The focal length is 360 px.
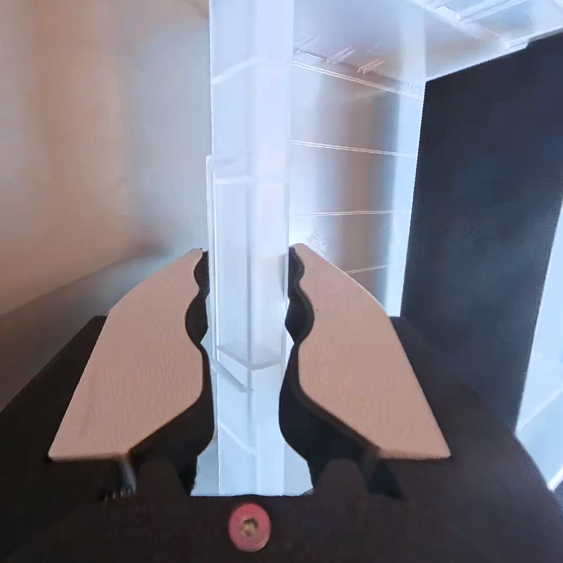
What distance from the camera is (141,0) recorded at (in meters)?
0.121

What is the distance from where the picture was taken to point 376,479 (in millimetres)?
66

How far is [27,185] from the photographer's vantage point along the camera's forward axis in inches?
4.29

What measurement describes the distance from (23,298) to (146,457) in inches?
3.39

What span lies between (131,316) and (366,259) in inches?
6.25

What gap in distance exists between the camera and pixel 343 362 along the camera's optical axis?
0.082 m

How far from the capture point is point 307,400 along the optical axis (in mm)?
73

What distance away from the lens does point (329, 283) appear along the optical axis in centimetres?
10.9

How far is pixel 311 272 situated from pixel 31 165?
0.097 m

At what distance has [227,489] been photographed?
0.153 m

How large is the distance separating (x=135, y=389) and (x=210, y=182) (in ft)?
0.287

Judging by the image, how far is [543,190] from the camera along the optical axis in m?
0.175

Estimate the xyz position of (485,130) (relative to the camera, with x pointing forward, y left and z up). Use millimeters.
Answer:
(190, -102, 76)

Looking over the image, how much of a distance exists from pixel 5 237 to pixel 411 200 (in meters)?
0.215

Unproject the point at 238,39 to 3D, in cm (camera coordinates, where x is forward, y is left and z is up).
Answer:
(10.3, 1.3, 7.2)

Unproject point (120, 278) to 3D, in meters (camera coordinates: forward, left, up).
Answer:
(0.134, 0.063, 0.001)

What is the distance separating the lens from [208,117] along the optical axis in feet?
0.475
